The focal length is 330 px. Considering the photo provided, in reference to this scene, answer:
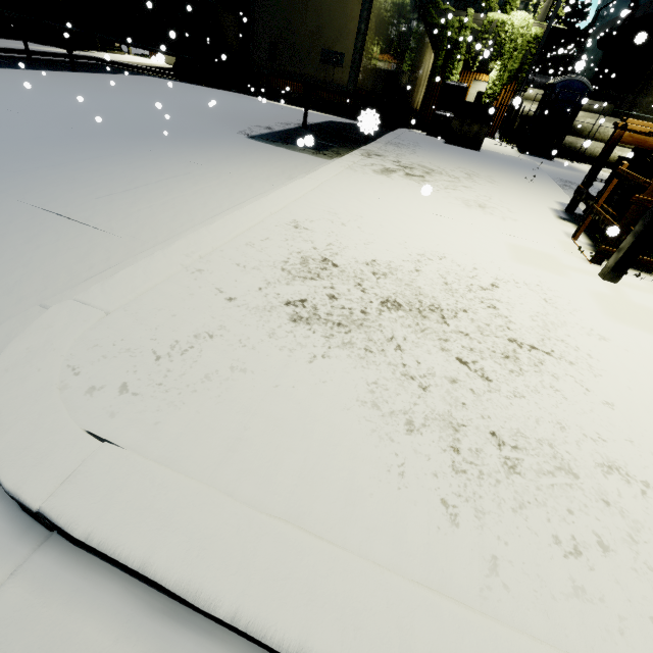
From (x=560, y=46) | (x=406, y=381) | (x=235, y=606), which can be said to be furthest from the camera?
(x=560, y=46)

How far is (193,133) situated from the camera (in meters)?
7.99

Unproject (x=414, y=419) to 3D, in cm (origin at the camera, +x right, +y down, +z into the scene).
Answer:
(53, 56, 197)

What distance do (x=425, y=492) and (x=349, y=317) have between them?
1400 millimetres

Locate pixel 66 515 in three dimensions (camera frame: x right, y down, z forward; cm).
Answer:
(-103, 75, 129)

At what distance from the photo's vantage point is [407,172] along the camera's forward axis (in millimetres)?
7227

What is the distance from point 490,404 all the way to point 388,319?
3.24 feet

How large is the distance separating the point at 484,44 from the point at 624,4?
71.1 ft

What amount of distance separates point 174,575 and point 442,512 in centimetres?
117

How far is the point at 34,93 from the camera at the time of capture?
28.0ft

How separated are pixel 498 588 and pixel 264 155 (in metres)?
8.13

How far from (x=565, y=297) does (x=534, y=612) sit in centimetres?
328

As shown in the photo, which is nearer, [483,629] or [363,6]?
[483,629]

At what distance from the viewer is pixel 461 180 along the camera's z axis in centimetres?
760

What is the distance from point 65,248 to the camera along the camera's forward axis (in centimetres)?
325

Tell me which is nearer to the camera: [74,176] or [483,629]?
[483,629]

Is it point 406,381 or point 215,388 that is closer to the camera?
point 215,388

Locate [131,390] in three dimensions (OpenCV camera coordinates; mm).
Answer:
(-1086, 355, 1815)

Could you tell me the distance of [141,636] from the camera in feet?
4.02

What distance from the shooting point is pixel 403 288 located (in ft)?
10.4

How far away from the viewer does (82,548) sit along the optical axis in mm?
1416

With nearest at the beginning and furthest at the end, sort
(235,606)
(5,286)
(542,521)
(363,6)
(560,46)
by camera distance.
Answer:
(235,606)
(542,521)
(5,286)
(363,6)
(560,46)

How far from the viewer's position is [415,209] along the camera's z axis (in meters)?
5.21
